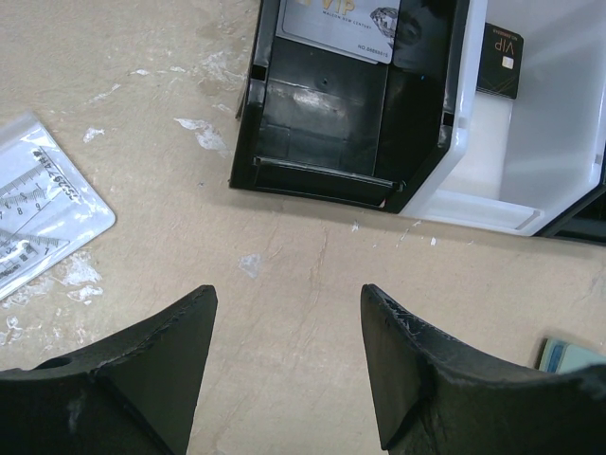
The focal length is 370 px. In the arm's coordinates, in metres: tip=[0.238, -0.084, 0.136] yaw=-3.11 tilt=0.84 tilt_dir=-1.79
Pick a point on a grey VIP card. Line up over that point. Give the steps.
Grey VIP card: pixel (358, 27)
Going straight down, the gripper lands at: (249, 261)
Error right in the image ≈ 0.082 m
Error up in the image ≈ 0.175 m
Image right, in the arm's axes = (cos(yaw), sin(yaw)) = (cos(-3.11), sin(-3.11)) = (-1.000, -0.032)
Image up, in the arm's axes = (-sin(yaw), cos(yaw)) = (0.032, -1.000)
Move = error right × image right + error up × image up = 0.082 × (-1.000, -0.032) + 0.175 × (0.032, -1.000) = (-0.076, -0.178) m
Goal = tip + move = (0.238, -0.084) + (-0.076, -0.178) = (0.162, -0.262) m
Distance to move = √((-0.076)² + (-0.178)²) = 0.194 m
Lined up to begin with (within 0.02 m)? 0.194 ≥ 0.02, so no
